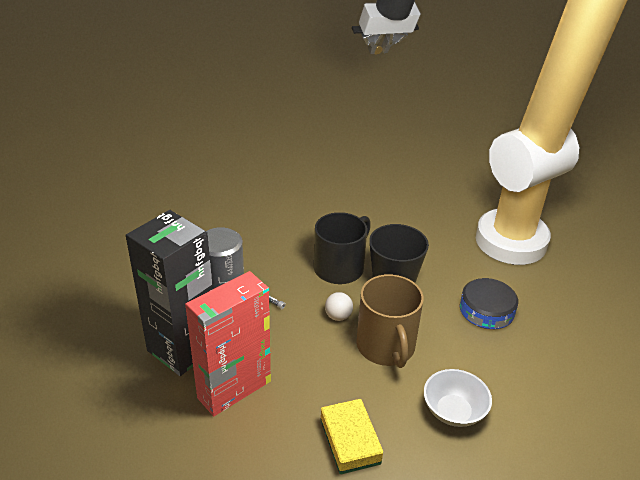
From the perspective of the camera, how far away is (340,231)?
1.158 meters

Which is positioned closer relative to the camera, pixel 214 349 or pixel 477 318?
pixel 214 349

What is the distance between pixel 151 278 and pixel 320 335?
281 mm

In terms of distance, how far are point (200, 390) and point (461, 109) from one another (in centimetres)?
97.3

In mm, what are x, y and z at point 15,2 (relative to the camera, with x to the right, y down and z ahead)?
(-887, -692, 2028)

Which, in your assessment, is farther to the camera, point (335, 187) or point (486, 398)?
point (335, 187)

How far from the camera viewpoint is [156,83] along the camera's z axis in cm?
165.4

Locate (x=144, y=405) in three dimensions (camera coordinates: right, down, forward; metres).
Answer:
(-0.234, 0.220, 0.927)

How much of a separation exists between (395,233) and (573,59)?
36.3cm

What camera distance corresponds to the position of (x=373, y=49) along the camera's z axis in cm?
134.8

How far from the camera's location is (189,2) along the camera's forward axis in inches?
81.44

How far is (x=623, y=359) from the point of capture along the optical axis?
101.6 centimetres

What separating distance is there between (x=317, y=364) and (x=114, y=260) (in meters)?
0.400

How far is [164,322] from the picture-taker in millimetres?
915

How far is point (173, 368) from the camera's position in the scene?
96.8cm

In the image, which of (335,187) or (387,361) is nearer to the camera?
(387,361)

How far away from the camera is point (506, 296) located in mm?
1062
